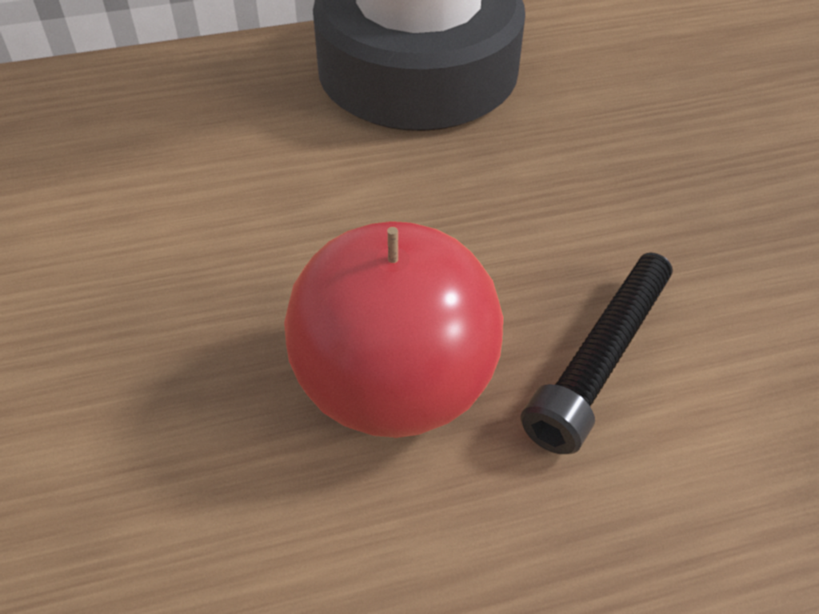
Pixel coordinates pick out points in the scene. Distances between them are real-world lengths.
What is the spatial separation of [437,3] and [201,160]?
10.5 centimetres

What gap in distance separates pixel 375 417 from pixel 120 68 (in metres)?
0.227

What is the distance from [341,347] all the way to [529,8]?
249 millimetres

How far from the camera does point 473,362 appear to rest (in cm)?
21.2

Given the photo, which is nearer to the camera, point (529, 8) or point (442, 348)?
point (442, 348)

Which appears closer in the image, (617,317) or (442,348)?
(442,348)

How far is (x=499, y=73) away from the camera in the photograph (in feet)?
1.062

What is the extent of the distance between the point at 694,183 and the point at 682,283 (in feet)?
0.171

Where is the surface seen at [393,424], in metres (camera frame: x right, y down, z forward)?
(-0.004, 0.030, 0.215)

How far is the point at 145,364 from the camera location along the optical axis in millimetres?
258

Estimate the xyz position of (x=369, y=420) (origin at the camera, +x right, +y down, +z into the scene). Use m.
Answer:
(-0.010, 0.029, 0.214)

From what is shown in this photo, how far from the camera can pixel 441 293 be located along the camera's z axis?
0.208m

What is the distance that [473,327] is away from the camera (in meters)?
0.211

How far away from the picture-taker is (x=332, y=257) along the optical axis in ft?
0.713

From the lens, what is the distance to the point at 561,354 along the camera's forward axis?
10.29 inches

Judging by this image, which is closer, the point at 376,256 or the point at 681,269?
the point at 376,256

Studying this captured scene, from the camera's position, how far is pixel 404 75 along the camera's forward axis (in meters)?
0.309
